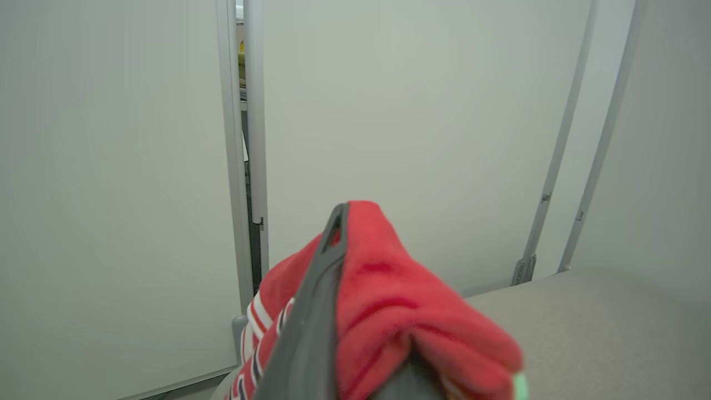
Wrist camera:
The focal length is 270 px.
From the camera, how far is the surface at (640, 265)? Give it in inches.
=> Around 31 in
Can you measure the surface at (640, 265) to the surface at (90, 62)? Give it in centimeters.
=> Around 143 cm
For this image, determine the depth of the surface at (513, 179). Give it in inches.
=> Around 37 in
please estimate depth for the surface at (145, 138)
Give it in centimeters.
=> Around 50 cm
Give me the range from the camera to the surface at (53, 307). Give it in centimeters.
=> Around 51 cm
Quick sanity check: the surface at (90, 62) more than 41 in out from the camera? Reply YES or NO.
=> NO
